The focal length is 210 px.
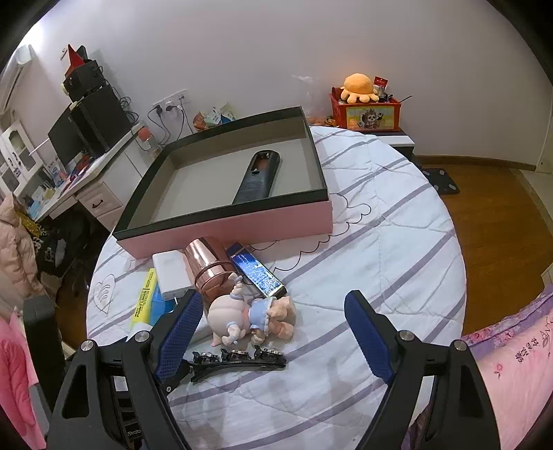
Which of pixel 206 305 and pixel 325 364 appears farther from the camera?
pixel 206 305

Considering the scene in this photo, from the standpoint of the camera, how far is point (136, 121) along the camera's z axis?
40.06 inches

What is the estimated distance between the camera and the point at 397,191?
0.754 ft

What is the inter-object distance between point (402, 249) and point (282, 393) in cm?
17.2

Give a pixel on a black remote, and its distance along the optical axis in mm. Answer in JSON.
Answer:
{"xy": [259, 177], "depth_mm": 280}

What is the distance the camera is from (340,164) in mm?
283

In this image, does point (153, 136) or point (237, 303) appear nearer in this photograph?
point (237, 303)

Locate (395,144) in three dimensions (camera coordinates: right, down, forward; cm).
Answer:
(56.4, -42.4, 79.6)

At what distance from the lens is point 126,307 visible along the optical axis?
0.733 feet

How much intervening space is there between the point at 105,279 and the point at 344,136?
46.9 cm

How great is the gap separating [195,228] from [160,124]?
125.4 centimetres

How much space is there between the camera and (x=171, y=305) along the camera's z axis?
209mm

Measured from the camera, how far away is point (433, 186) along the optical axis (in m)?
1.067

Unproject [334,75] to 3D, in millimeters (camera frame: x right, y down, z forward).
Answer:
(322, -843, 845)

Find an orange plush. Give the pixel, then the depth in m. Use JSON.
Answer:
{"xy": [359, 86], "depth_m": 0.740}

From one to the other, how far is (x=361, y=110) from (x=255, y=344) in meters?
1.023

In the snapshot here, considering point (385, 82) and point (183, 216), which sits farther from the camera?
point (385, 82)

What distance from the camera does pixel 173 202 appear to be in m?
0.327

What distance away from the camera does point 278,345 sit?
0.164m
